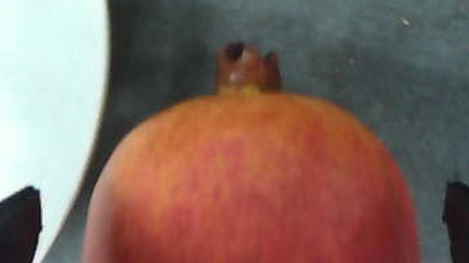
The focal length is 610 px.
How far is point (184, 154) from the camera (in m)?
0.119
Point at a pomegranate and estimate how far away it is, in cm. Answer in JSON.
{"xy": [252, 248], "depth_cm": 10.8}
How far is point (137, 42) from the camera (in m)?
0.190
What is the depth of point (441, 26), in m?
0.178
